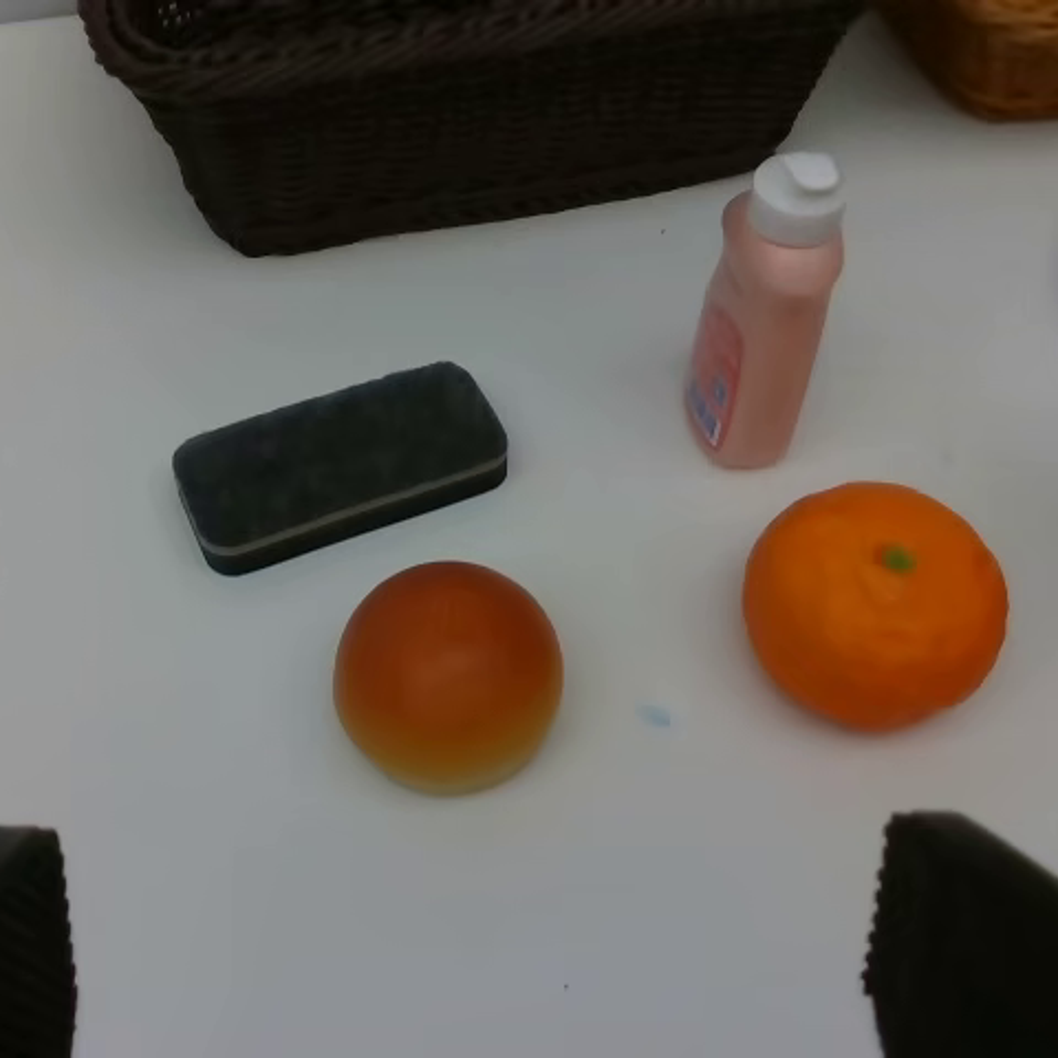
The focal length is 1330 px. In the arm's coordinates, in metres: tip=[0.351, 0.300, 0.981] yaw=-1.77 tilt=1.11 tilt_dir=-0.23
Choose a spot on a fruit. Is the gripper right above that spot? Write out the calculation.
Fruit: pixel (446, 673)
Spot straight below the gripper: below the image
Gap right in the image ≈ 0.011 m
Gap up in the image ≈ 0.137 m
Image right, in the arm's axes = (cos(yaw), sin(yaw)) = (cos(-1.77), sin(-1.77)) = (-0.198, -0.980)
Image up, in the arm's axes = (-sin(yaw), cos(yaw)) = (0.980, -0.198)
Move = gap right * image right + gap up * image up = 0.011 * (-0.198, -0.980) + 0.137 * (0.980, -0.198) = (0.132, -0.038) m
Goal = tip + move = (0.351, 0.300) + (0.132, -0.038) = (0.483, 0.262) m
Length of the move = sqrt(0.132^2 + (-0.038)^2) = 0.137 m
Lined up (within 0.02 m)? 0.137 >= 0.02, so no
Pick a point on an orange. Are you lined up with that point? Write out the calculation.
Orange: pixel (876, 607)
Spot straight below the gripper: below the image
Gap right in the image ≈ 0.122 m
Gap up in the image ≈ 0.156 m
Image right, in the arm's axes = (cos(yaw), sin(yaw)) = (cos(-1.77), sin(-1.77)) = (-0.198, -0.980)
Image up, in the arm's axes = (-sin(yaw), cos(yaw)) = (0.980, -0.198)
Move = gap right * image right + gap up * image up = 0.122 * (-0.198, -0.980) + 0.156 * (0.980, -0.198) = (0.129, -0.150) m
Goal = tip + move = (0.351, 0.300) + (0.129, -0.150) = (0.480, 0.150) m
Length of the move = sqrt(0.129^2 + (-0.150)^2) = 0.198 m
Lined up (within 0.02 m)? 0.198 >= 0.02, so no
